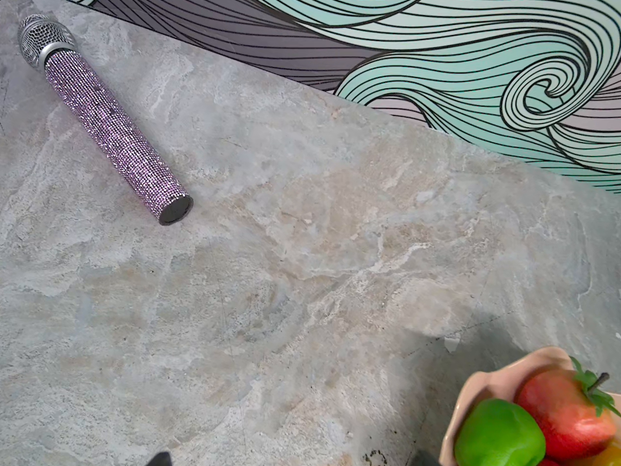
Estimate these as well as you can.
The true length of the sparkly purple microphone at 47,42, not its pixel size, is 23cm.
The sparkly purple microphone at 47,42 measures 4cm across.
